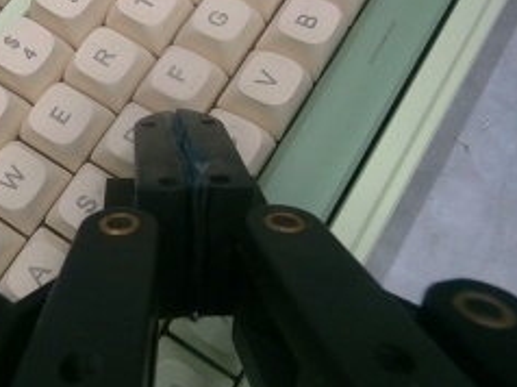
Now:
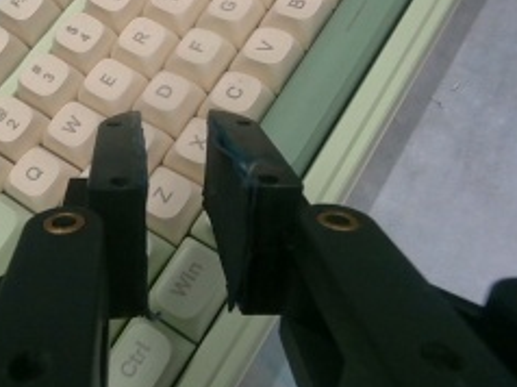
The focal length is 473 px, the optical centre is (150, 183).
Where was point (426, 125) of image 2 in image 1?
[451, 173]
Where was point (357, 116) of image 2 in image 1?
[380, 175]
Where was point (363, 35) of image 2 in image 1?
[392, 70]
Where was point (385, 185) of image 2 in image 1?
[401, 250]
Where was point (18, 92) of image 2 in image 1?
out of view
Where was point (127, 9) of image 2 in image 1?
[85, 16]
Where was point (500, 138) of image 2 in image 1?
out of view
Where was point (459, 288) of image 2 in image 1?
hidden
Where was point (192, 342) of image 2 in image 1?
out of view
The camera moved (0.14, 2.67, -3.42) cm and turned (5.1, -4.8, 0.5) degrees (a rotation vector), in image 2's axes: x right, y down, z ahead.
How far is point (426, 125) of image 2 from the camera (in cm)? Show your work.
Match in image 1: (451, 173)
Lens distortion: small
Without the rotation = (451, 173) rotated by (-5.1, 4.8, -0.5) degrees = (511, 213)
Parallax in y = 213 - 125 = 88 px
Pixels from centre = 213 - 183 = 30 px
Depth = (focal length · move down - pixels from centre · move ahead) / parallax = (473 · 2.67 - 30 · (-3.42)) / 88 = (1262.91 - (-102.6)) / 88 = 1365.51 / 88 = 15.5 cm
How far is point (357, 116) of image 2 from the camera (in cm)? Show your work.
Match in image 1: (380, 175)
Lens distortion: small
Without the rotation = (380, 175) rotated by (-5.1, 4.8, -0.5) degrees = (432, 216)
Parallax in y = 216 - 116 = 100 px
Pixels from centre = 216 - 183 = 33 px
Depth = (focal length · move down - pixels from centre · move ahead) / parallax = (473 · 2.67 - 33 · (-3.42)) / 100 = (1262.91 - (-112.86)) / 100 = 1375.77 / 100 = 13.8 cm
